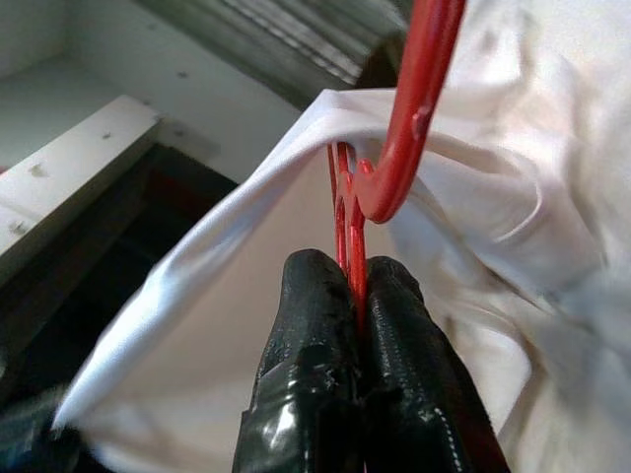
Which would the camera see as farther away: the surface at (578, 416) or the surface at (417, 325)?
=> the surface at (578, 416)
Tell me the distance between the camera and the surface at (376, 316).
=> 7.0 centimeters
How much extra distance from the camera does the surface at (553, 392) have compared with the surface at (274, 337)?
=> 14.5 centimeters
